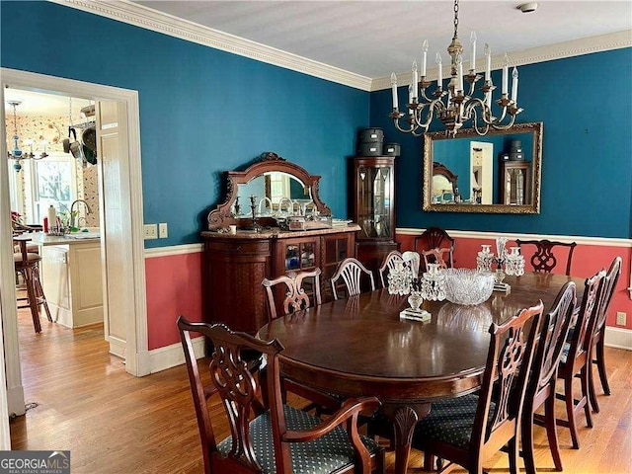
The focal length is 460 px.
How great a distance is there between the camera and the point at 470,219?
493cm

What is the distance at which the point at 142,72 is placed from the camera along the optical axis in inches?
134

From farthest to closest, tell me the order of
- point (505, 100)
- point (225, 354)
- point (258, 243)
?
point (258, 243) > point (505, 100) > point (225, 354)

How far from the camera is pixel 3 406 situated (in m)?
1.21

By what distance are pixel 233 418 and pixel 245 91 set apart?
10.6 ft

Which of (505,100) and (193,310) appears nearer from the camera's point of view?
(505,100)

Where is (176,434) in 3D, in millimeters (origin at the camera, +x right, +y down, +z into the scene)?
(-810, 1148, 2668)

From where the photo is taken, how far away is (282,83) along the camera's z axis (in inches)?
177

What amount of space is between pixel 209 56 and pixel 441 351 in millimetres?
3127

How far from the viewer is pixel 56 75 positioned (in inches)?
116

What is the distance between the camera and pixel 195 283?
3.87 metres

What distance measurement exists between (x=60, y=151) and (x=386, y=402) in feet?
25.6

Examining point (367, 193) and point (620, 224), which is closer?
point (620, 224)

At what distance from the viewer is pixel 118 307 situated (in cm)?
394

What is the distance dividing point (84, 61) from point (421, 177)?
141 inches

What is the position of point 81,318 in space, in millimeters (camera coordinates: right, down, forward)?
(-2478, 861, 4863)

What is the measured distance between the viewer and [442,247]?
515 centimetres

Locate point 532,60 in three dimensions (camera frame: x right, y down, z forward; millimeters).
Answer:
(2071, -1684, 4398)

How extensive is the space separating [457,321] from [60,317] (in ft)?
14.5

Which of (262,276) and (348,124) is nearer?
(262,276)

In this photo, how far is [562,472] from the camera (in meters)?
2.30

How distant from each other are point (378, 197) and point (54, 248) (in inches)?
141

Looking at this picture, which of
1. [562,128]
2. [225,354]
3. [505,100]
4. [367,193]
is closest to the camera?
[225,354]
